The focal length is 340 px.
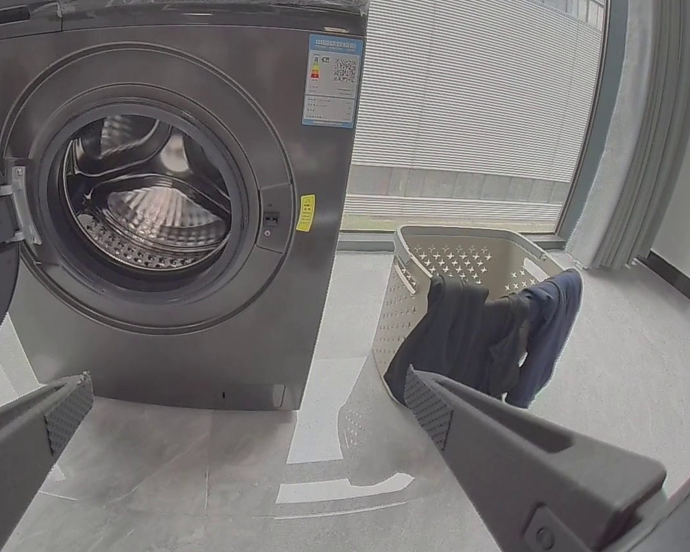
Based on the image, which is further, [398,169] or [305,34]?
[398,169]

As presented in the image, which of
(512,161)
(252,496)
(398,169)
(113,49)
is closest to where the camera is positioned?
(113,49)

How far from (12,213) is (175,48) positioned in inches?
13.19

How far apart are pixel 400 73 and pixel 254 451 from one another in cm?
123.8

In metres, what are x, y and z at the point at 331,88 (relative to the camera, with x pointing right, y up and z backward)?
(-0.007, 0.220, -0.366)

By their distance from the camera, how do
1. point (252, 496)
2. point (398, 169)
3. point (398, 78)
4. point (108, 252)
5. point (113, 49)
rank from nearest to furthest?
1. point (113, 49)
2. point (108, 252)
3. point (252, 496)
4. point (398, 78)
5. point (398, 169)

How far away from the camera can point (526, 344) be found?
0.714 meters

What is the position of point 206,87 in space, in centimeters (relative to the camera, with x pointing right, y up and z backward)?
(-15.2, 21.8, -32.6)

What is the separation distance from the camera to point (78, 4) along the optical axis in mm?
215

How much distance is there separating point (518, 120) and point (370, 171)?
734 millimetres

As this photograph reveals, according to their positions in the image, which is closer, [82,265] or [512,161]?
[82,265]

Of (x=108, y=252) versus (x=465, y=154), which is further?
(x=465, y=154)

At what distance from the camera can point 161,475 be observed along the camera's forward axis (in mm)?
530

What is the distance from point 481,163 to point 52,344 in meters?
1.616

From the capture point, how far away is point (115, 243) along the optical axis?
1.566 feet

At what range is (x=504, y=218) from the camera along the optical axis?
1660 millimetres

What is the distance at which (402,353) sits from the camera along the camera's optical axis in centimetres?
64.0

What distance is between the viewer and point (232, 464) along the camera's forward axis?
596mm

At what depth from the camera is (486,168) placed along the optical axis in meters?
1.462

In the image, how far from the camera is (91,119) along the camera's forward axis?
30.4cm

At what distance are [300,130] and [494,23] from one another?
126.3 cm

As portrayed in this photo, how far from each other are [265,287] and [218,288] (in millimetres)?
73

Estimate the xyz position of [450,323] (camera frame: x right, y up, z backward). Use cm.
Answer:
(18.0, -8.2, -59.6)
